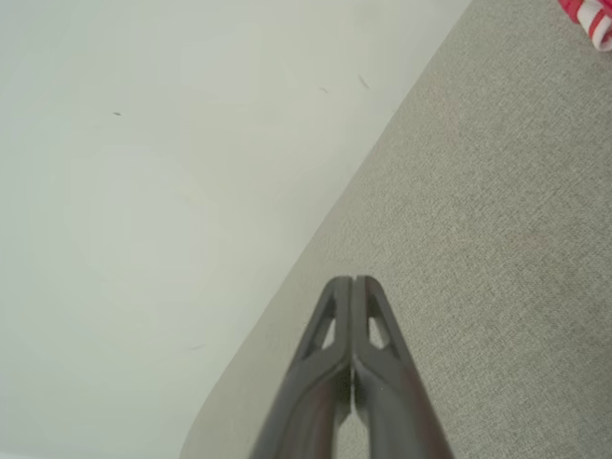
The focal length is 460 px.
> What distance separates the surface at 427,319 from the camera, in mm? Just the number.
236
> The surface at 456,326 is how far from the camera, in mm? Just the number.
213
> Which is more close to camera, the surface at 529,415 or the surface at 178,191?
surface at 529,415
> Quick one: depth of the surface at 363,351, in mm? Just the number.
79
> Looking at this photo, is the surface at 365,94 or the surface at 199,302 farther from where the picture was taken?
surface at 199,302
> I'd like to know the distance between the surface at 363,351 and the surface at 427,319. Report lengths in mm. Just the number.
167
